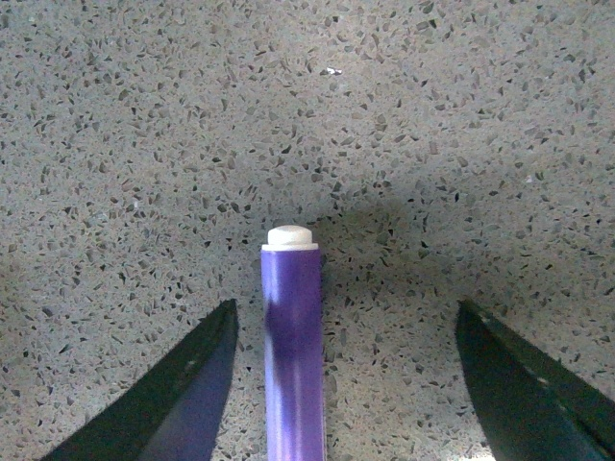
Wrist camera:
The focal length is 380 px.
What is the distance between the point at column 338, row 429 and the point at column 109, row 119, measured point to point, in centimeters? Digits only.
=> 11
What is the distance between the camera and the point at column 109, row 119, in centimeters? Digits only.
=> 11
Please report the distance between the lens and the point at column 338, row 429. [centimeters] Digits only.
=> 11
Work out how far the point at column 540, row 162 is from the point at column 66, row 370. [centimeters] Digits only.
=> 15
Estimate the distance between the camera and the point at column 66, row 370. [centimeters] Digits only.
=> 12
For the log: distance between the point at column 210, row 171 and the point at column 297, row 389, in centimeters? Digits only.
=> 6
